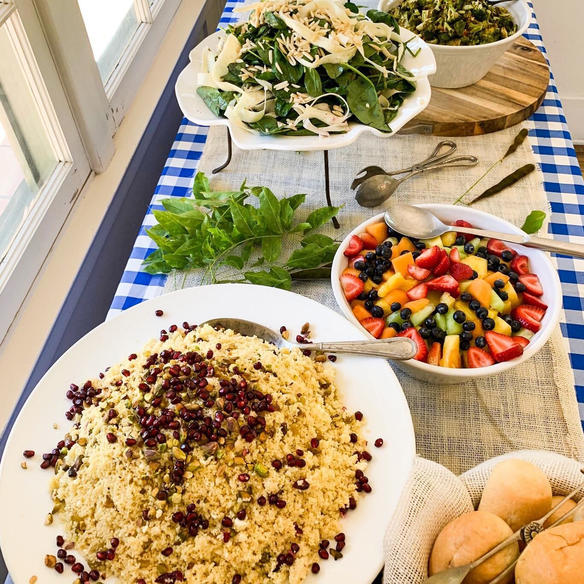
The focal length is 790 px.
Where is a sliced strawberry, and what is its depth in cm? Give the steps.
Pixel: (503, 346)
Edges: (485, 335), (520, 356)
Size in pixels = √((520 - 485)² + (356 - 335)²) = 41 px
Real size ≈ 4.5 cm
Depth = focal length × real size / size in pixels = 790 × 4.5 / 41 = 86.7 cm
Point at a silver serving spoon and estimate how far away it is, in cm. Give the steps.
Pixel: (340, 346)
Edges: (203, 324), (415, 353)
Size in pixels = √((415 - 203)² + (353 - 324)²) = 214 px
Real size ≈ 23.5 cm
Depth = focal length × real size / size in pixels = 790 × 23.5 / 214 = 86.8 cm
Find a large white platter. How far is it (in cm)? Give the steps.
Pixel: (304, 142)
Edges: (183, 111), (429, 97)
Size in pixels = √((429 - 183)² + (111 - 97)²) = 246 px
Real size ≈ 31.9 cm
Depth = focal length × real size / size in pixels = 790 × 31.9 / 246 = 102.4 cm
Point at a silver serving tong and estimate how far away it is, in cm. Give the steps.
Pixel: (388, 184)
Edges: (356, 194), (475, 157)
Size in pixels = √((475 - 356)² + (194 - 157)²) = 125 px
Real size ≈ 18.3 cm
Depth = focal length × real size / size in pixels = 790 × 18.3 / 125 = 115.7 cm
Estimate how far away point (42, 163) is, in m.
1.184
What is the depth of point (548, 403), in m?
0.919
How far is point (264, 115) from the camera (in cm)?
101.4
